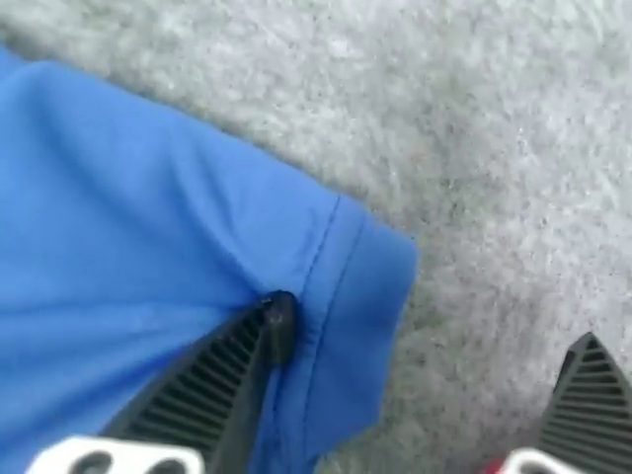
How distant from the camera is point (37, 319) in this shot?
0.100 metres

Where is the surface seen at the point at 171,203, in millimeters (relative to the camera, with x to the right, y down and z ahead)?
(-38, -8, 109)

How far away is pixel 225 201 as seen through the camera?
0.373 ft

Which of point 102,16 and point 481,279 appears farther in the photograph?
point 481,279

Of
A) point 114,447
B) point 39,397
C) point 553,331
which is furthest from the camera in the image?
point 553,331

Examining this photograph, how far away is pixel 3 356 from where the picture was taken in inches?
3.84

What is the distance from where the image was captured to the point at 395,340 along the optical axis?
13.1cm

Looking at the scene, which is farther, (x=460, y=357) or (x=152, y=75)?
(x=460, y=357)

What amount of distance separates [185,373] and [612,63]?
17.4cm

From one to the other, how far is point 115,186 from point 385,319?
7.8 cm

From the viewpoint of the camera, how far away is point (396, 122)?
0.437 ft

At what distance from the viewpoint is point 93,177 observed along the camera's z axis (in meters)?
0.104

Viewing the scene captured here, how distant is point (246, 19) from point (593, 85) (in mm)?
122

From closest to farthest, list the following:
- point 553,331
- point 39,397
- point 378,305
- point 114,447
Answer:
point 114,447
point 39,397
point 378,305
point 553,331

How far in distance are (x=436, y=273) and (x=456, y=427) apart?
0.158 ft

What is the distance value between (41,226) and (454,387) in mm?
121

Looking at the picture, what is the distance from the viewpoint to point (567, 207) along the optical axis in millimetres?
153

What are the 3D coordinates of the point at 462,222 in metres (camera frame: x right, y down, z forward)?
(0.043, -0.005, 0.140)

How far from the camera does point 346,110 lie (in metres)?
0.128

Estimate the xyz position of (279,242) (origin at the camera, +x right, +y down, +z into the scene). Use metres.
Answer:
(-0.012, 0.001, 0.118)

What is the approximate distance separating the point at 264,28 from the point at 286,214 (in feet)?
0.169

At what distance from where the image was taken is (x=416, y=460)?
0.134 m
